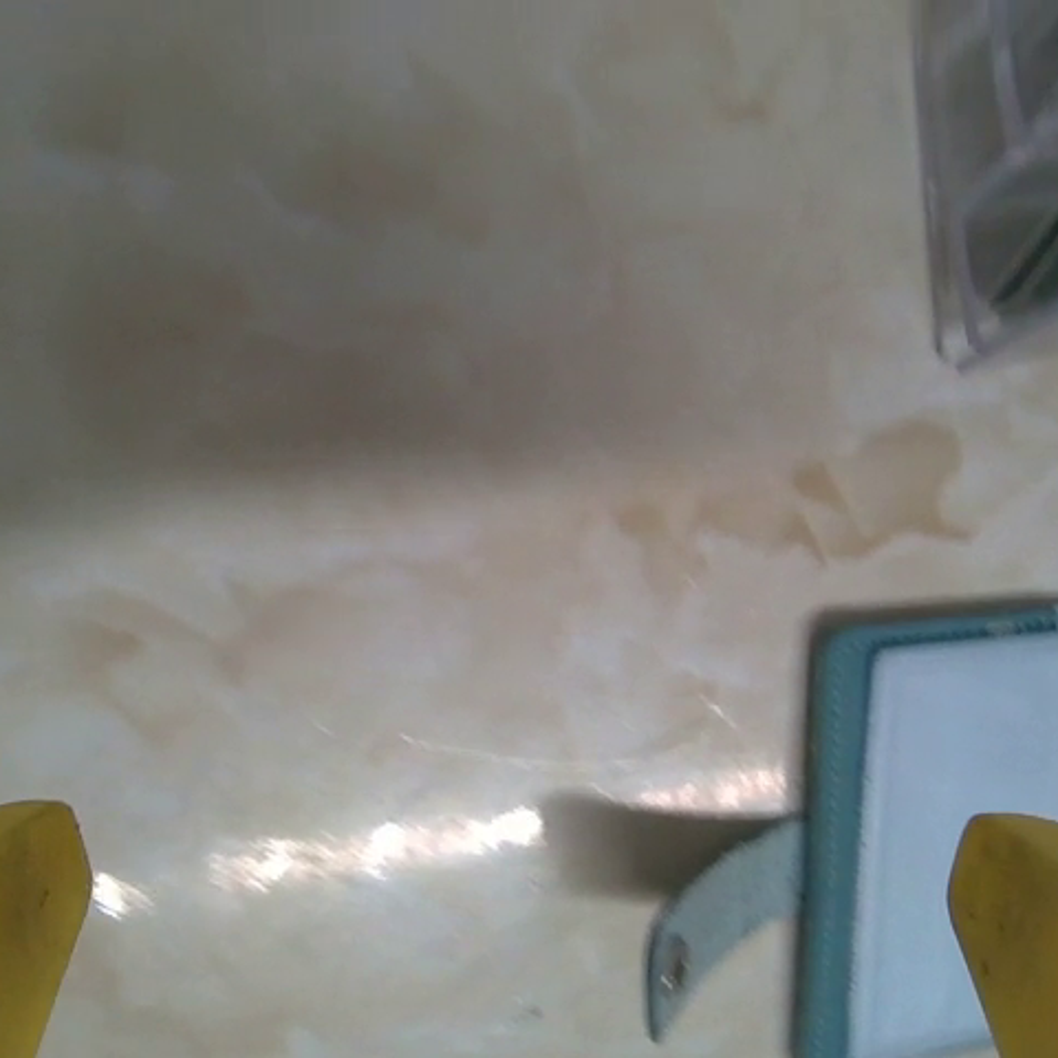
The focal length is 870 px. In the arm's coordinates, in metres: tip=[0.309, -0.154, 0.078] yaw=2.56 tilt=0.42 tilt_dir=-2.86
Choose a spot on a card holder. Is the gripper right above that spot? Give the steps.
Card holder: pixel (968, 752)
Going straight down, the gripper lands at: (416, 675)
Error right in the image: about 0.114 m
Error up in the image: about -0.023 m
Image right, in the arm's axes = (cos(yaw), sin(yaw)) = (cos(2.56), sin(2.56)) = (-0.836, 0.549)
Image up, in the arm's axes = (-sin(yaw), cos(yaw)) = (-0.549, -0.836)
Move = error right * image right + error up * image up = 0.114 * (-0.836, 0.549) + (-0.023) * (-0.549, -0.836) = (-0.083, 0.082) m
New position = tip + move = (0.309, -0.154) + (-0.083, 0.082) = (0.226, -0.072) m
Distance to move = sqrt((-0.083)^2 + 0.082^2) = 0.117 m
Lined up (within 0.02 m)? 0.117 >= 0.02, so no
